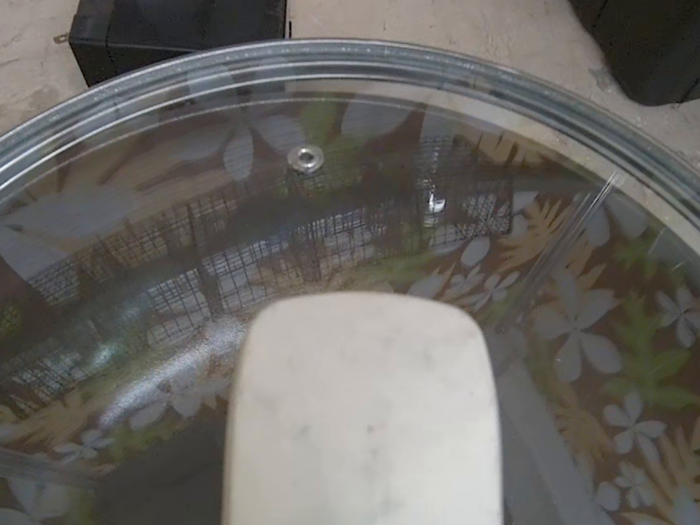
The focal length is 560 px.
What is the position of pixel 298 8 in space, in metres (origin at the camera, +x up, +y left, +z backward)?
(0.147, 0.031, -0.369)

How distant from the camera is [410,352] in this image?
8.5 cm

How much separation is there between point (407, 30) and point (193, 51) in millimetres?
147

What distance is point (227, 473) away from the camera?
0.253 feet

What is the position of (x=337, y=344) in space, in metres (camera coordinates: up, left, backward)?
(-0.012, 0.002, -0.085)

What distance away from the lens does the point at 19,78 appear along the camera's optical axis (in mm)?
326

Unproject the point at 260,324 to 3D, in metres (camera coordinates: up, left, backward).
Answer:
(-0.009, 0.014, -0.087)

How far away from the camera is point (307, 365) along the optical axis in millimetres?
83

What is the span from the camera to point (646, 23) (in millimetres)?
325

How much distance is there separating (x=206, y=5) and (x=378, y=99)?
0.147 meters

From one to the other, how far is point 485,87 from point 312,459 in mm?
148

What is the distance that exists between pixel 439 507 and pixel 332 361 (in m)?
0.025

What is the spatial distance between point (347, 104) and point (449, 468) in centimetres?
14.2

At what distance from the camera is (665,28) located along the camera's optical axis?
0.314 m

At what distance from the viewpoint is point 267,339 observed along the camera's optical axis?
3.37 inches

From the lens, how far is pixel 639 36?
33.2cm

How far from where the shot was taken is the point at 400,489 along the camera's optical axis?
7.6cm

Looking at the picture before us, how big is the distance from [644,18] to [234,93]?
25.7 cm
